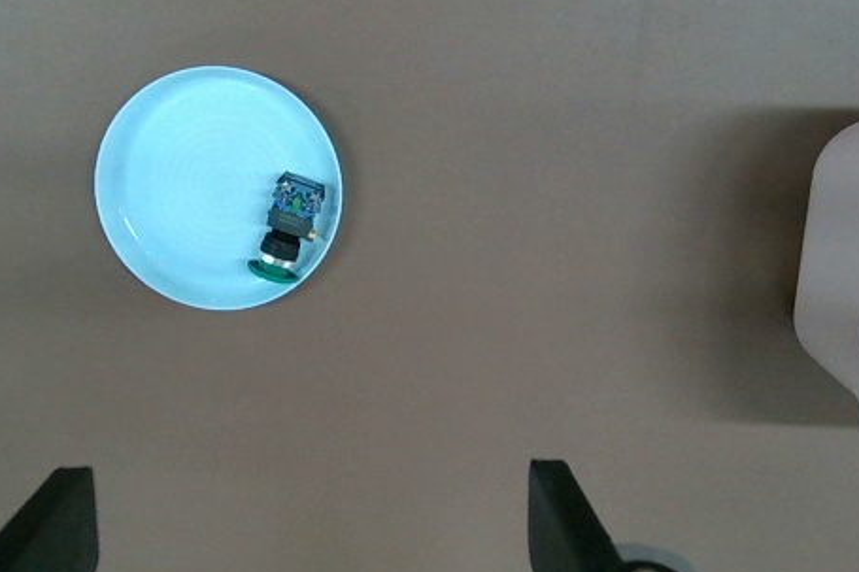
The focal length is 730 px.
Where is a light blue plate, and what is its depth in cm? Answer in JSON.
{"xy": [195, 153], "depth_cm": 55.3}
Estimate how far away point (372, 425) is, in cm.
59.5
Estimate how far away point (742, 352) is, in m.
0.579
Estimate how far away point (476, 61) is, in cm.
54.0
